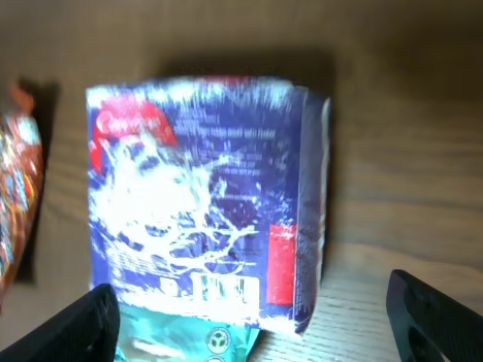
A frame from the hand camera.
For a straight-on approach to the green packet, shift the end effector 5 cm to the left and 10 cm down.
The axial distance from the jaws to the green packet is 7 cm.
